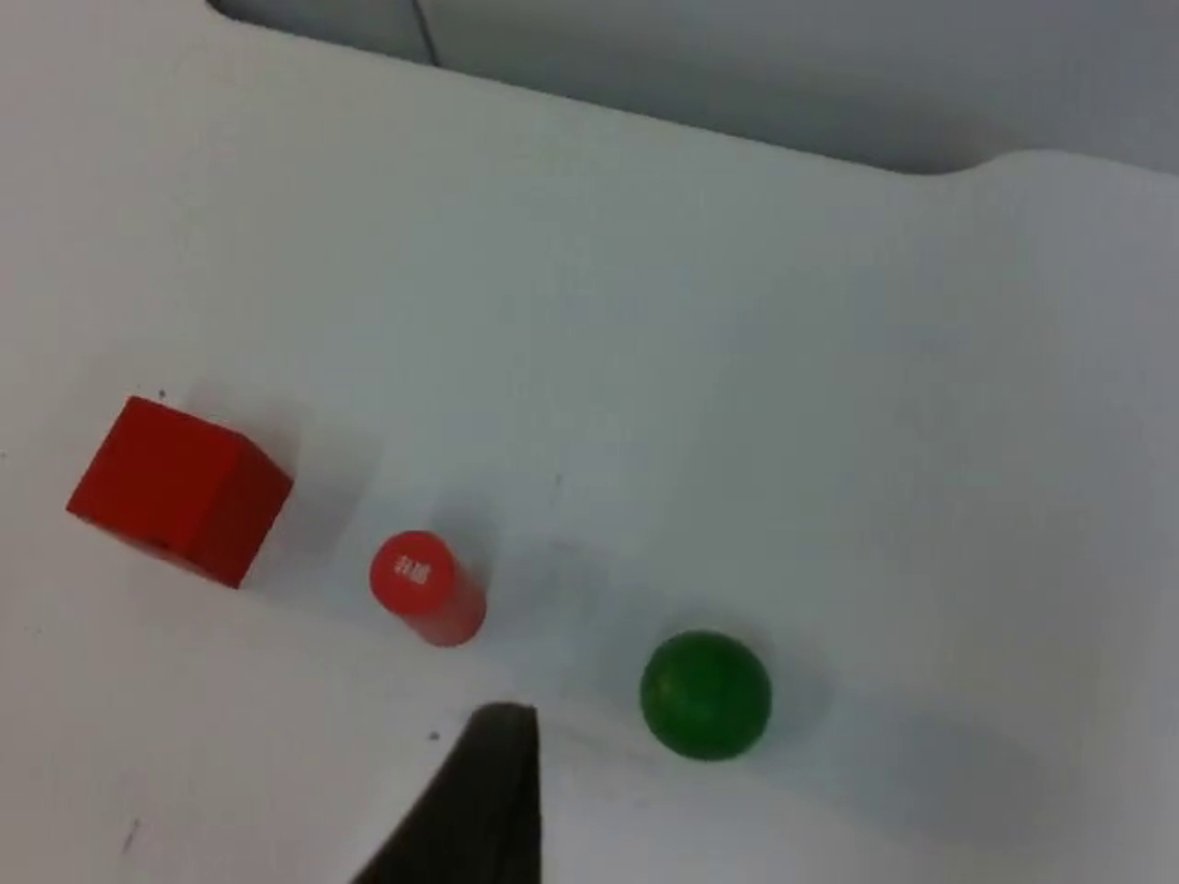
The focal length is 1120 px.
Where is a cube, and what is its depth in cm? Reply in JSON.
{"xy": [177, 490], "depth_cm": 38.8}
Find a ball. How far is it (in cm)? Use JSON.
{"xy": [704, 693], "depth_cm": 36.1}
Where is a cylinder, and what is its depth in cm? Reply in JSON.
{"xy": [426, 586], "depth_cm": 36.0}
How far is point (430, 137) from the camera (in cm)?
49.4
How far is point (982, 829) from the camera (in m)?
0.375
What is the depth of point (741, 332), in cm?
44.8
